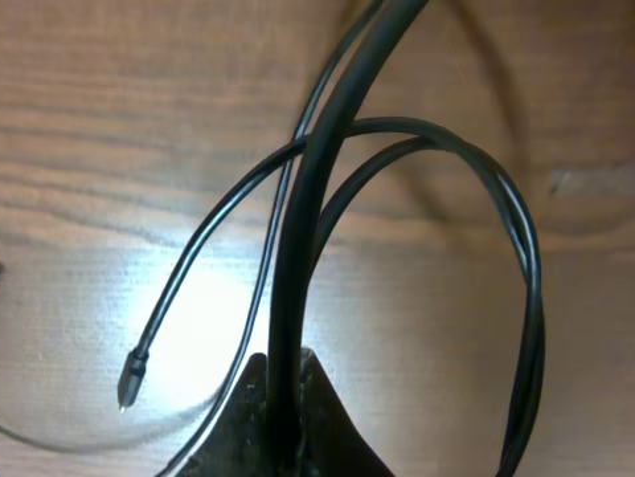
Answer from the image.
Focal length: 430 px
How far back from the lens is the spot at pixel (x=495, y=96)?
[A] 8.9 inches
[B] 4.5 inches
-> A
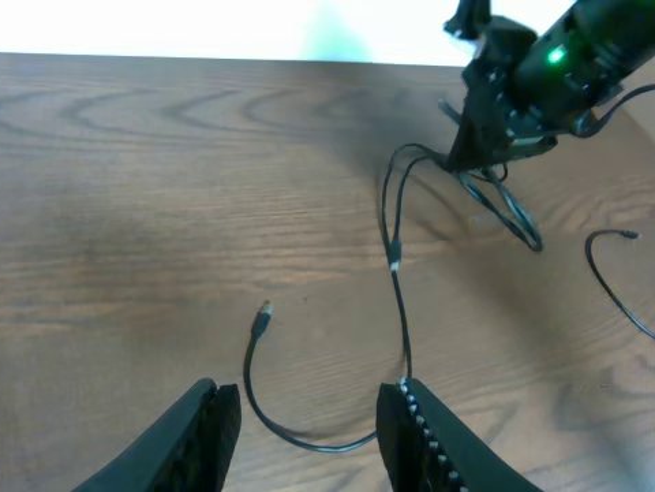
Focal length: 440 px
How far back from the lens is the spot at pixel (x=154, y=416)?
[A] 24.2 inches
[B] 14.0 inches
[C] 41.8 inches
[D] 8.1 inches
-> B
